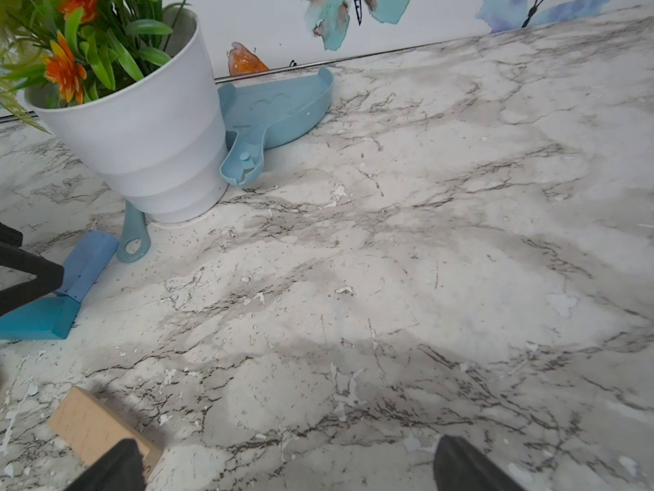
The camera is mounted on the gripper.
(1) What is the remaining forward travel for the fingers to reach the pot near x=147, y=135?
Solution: 16.1 cm in the pointing direction.
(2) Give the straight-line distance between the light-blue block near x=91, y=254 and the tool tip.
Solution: 24.8 cm in a straight line.
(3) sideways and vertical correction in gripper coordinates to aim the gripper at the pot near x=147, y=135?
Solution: It's 9.1 cm to the left and 7.4 cm up in the gripper's frame.
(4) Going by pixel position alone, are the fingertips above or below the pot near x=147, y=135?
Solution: The fingertips appear below the pot near x=147, y=135 in the picture.
